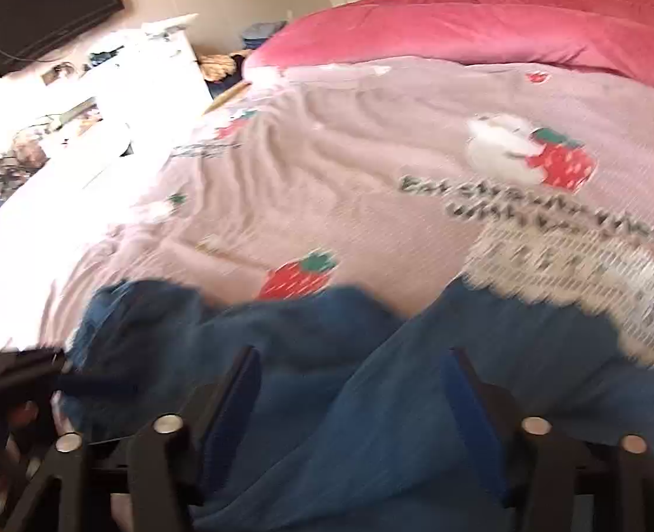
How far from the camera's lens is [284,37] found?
0.891 m

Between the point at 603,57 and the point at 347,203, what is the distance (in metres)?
0.516

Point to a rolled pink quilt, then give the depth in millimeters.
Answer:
(590,29), 381 millimeters

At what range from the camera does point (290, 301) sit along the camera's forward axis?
0.251 metres

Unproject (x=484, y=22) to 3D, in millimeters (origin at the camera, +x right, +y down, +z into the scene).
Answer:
(278, -443, 498)

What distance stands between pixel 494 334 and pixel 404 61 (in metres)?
0.605

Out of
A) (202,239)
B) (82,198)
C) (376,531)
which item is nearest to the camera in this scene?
(376,531)

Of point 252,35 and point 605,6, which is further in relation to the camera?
point 252,35

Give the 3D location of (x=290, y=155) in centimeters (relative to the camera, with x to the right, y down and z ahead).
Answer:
(-5.0, -15.0, 47.4)

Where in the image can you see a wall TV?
(49, 12)

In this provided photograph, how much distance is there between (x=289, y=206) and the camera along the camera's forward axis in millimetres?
392

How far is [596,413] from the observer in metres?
0.127

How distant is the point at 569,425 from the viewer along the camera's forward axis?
0.131m

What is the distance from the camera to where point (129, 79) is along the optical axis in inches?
51.89

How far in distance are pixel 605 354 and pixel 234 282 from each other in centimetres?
29.9

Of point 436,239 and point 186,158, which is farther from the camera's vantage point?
point 186,158

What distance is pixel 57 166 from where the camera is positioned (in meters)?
1.122

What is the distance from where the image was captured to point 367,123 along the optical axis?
1.554 ft

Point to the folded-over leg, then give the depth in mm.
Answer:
[414,464], 155 mm

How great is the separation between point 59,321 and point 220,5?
2.427 metres
